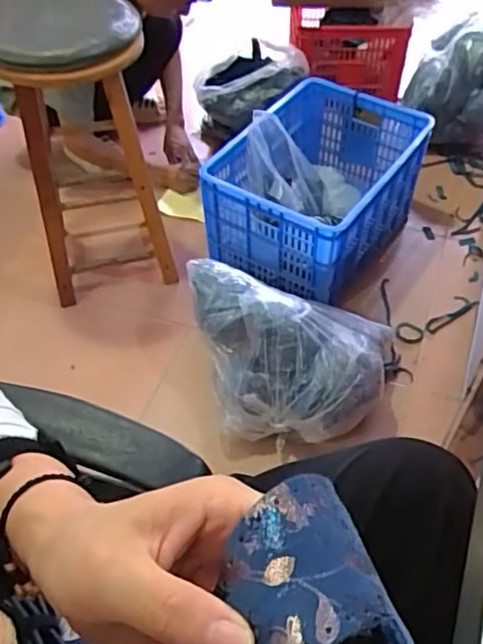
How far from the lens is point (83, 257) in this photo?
1668 millimetres

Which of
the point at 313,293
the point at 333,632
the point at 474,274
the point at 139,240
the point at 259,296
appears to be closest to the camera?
the point at 333,632

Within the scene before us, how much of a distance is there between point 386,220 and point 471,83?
0.551 metres

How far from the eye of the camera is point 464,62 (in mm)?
1792

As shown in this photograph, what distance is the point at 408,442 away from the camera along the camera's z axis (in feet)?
1.724

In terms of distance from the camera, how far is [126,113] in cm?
130.6

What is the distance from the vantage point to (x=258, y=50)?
74.53 inches

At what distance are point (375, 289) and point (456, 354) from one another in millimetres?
264

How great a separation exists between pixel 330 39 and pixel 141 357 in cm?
120.5

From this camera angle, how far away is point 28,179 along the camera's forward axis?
1956mm

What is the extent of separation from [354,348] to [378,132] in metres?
0.751

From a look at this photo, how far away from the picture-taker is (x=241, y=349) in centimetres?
121.3

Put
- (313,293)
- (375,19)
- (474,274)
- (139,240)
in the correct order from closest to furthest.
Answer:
(313,293), (474,274), (139,240), (375,19)

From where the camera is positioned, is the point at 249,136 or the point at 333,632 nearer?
the point at 333,632

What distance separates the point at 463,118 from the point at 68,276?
1206 millimetres

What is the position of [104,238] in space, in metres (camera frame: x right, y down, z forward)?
(-0.369, -0.224, 1.713)

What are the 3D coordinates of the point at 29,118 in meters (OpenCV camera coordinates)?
(-0.405, -0.389, 1.231)

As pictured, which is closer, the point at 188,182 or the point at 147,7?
the point at 147,7

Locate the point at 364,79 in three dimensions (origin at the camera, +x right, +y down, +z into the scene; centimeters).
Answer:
(40.6, -79.3, 205.6)

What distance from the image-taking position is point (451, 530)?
18.13 inches

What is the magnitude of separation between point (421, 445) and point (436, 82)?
1579 mm

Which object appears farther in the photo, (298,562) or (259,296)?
(259,296)

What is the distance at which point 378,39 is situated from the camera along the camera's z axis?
1916 millimetres
